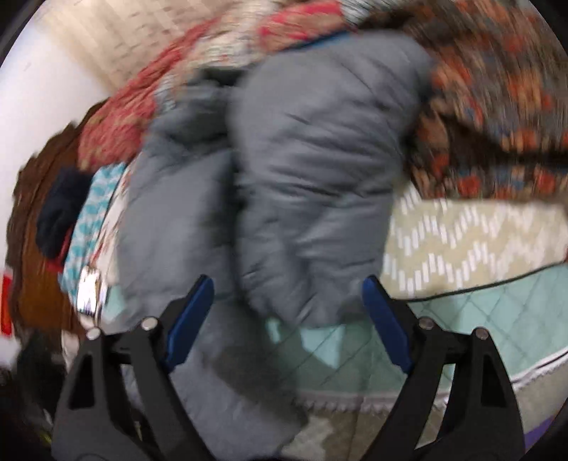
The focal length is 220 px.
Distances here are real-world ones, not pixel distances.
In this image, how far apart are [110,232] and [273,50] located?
2.273ft

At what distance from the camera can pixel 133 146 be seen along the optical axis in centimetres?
64.3

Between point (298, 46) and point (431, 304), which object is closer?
point (431, 304)

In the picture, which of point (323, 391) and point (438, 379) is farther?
point (323, 391)

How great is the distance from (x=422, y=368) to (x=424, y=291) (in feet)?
0.36

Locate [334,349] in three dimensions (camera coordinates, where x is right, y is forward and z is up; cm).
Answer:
(3.9, 15.2, -10.0)

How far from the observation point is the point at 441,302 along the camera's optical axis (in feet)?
0.42

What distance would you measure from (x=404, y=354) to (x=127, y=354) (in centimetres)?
9.9

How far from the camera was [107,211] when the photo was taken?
64.6 cm

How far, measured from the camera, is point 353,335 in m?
0.15

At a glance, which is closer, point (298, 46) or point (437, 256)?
point (437, 256)

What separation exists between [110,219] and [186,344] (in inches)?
29.80

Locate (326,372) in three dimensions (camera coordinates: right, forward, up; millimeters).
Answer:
(32, 145, -120)

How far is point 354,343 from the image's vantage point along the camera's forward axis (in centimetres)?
14.7

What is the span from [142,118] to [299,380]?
2.728ft

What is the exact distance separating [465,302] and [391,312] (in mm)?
104

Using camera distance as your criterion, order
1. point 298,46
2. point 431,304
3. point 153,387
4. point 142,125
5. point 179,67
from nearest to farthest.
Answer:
point 153,387, point 431,304, point 298,46, point 179,67, point 142,125

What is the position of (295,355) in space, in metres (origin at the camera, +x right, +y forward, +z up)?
(0.008, 0.163, -0.112)

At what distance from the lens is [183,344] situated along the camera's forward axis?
0.223 feet

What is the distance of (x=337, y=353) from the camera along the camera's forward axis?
150 millimetres

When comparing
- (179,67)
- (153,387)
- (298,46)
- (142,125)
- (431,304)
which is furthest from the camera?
(142,125)

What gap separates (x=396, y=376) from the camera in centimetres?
11.9

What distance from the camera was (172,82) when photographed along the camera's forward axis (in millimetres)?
483
